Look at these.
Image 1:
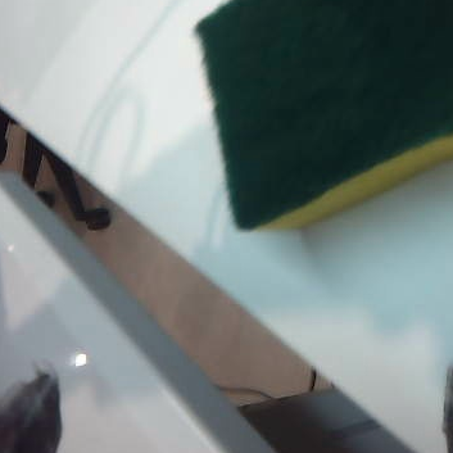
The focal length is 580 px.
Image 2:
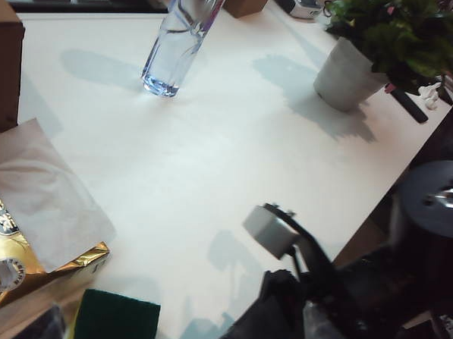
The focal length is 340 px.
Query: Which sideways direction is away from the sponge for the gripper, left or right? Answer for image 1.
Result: left
